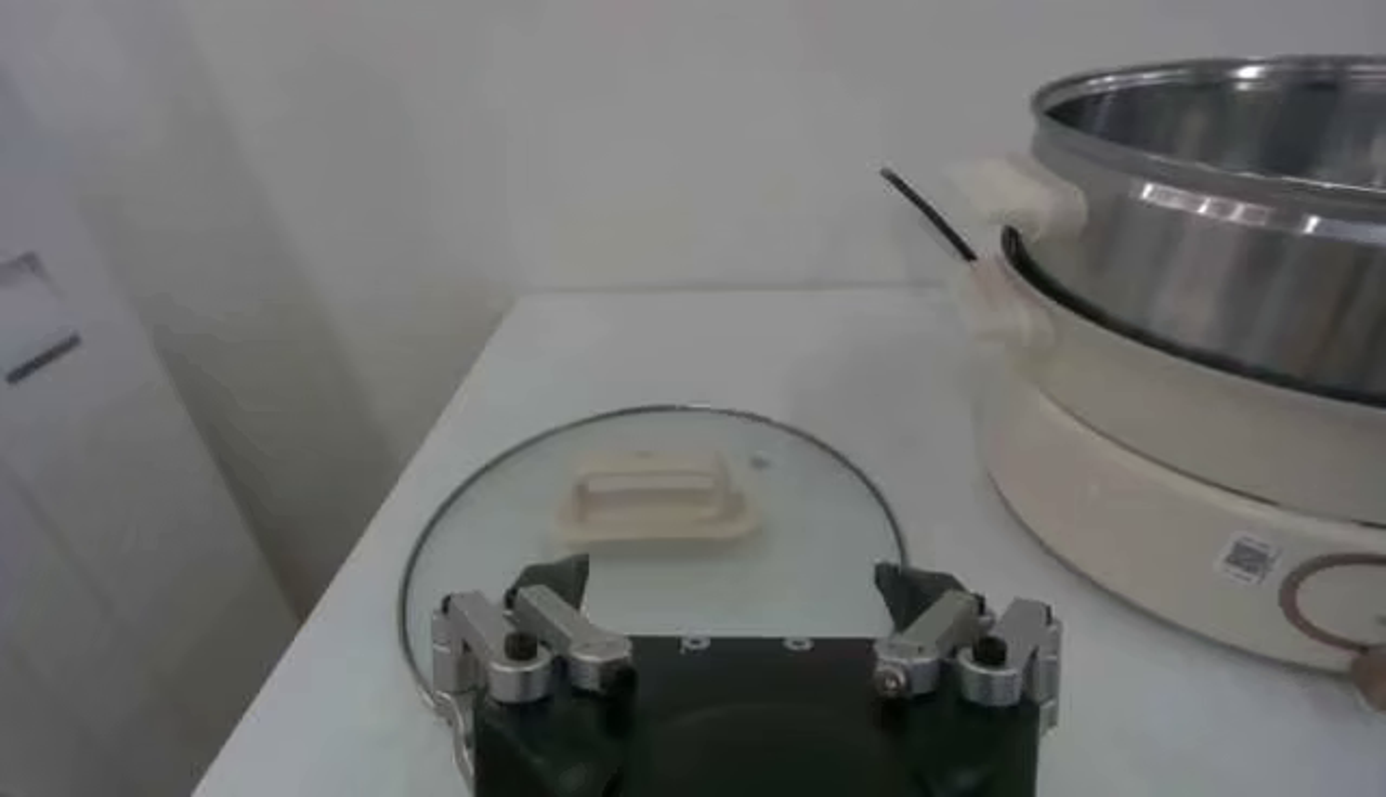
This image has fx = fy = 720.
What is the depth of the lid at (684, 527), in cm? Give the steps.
Real size: about 28.8 cm
Endpoints: (416, 549), (888, 511)
Apparent size = sqrt((888 - 416)^2 + (549 - 511)^2) = 474 px
Depth = focal length * real size / apparent size = 720 * 28.8 / 474 = 43.7 cm
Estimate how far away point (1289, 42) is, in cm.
56.2
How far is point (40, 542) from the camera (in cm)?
51.8
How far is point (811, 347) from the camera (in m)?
0.610
